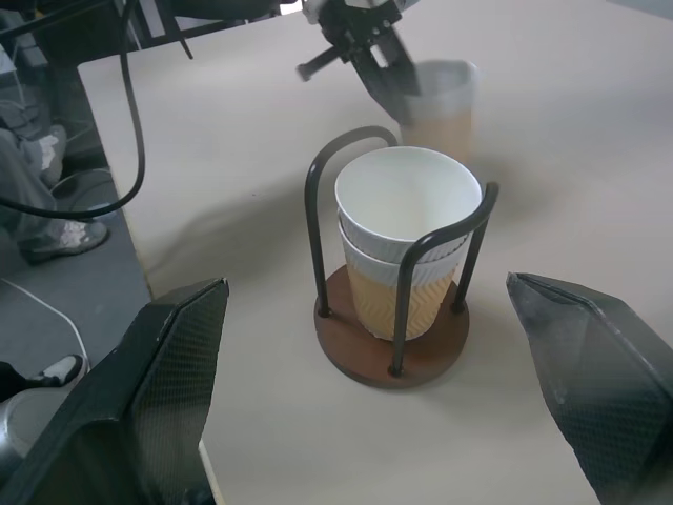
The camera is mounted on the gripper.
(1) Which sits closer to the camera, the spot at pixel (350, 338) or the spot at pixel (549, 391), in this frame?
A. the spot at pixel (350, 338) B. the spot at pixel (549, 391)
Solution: B.
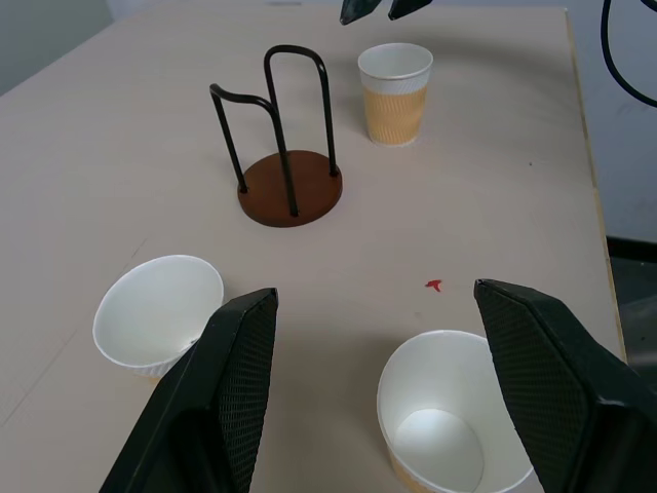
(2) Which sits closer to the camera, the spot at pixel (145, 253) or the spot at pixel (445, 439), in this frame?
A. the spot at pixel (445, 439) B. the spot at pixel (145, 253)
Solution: A.
